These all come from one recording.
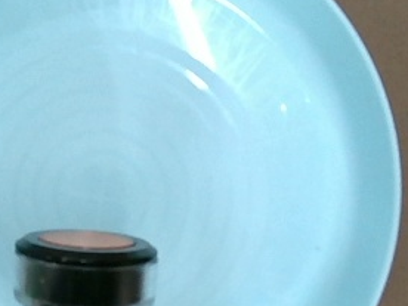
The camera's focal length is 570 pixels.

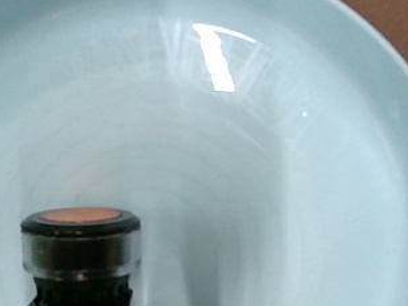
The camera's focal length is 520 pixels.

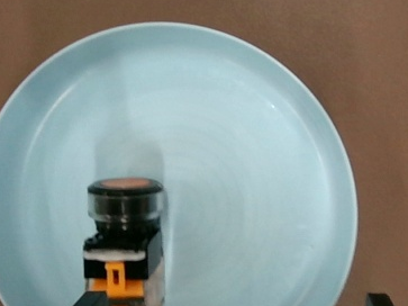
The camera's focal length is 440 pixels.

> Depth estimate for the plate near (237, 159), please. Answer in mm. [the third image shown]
223 mm
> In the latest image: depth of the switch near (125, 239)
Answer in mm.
202 mm
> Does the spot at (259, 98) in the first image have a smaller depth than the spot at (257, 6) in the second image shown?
nope
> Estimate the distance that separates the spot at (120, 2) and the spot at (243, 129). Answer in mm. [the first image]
58 mm
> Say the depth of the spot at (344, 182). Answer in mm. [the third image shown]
204 mm
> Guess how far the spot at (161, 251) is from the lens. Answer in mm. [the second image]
167 mm
